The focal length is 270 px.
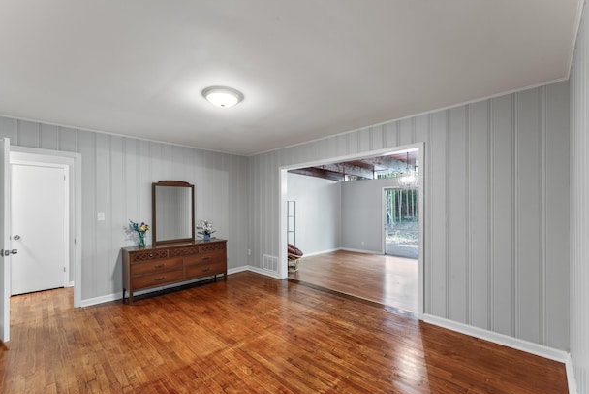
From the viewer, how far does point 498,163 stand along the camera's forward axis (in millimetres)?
2811

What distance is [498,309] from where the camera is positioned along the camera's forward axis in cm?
277

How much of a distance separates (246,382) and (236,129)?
3.15 metres

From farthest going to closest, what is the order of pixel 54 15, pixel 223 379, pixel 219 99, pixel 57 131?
pixel 57 131 → pixel 219 99 → pixel 223 379 → pixel 54 15

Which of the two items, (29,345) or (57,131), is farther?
(57,131)

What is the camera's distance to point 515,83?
257 centimetres

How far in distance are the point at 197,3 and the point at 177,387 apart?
265 centimetres

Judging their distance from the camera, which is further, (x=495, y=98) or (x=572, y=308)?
(x=495, y=98)

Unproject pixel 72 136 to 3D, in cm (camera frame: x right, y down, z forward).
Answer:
(-315, -85, 375)

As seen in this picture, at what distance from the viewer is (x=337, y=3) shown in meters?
1.52

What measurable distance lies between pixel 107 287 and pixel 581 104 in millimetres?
5526

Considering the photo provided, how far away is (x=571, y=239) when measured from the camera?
2309 mm

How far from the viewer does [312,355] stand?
2.52m

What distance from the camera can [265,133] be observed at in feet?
13.9

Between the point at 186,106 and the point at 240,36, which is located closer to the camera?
the point at 240,36

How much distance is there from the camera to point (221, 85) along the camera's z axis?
8.36ft

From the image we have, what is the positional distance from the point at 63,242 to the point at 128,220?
1.49 m

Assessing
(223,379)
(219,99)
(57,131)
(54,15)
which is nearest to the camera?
(54,15)

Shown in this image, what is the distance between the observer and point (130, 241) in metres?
4.28

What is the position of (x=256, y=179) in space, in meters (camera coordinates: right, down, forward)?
(-0.84, -0.38, 5.81)

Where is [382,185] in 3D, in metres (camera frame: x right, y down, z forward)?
(2.65, -0.33, 8.19)

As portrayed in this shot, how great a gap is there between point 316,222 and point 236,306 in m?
4.77

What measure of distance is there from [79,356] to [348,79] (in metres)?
3.60
